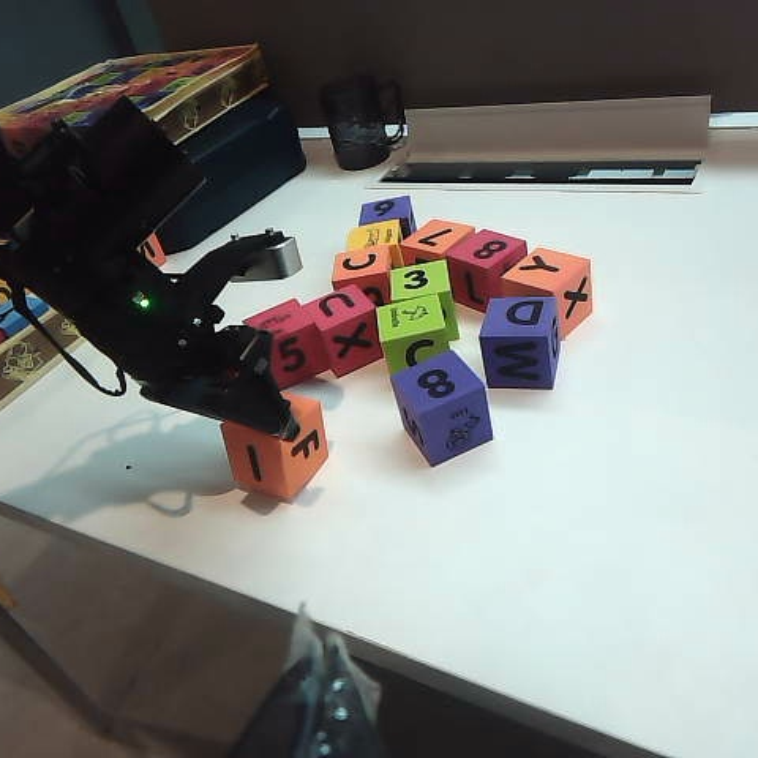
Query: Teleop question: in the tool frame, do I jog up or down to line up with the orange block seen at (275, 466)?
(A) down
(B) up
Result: A
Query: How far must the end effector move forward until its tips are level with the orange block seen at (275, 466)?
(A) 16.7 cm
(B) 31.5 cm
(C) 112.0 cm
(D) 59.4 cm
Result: B
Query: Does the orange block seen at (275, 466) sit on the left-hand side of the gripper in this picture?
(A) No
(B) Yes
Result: B
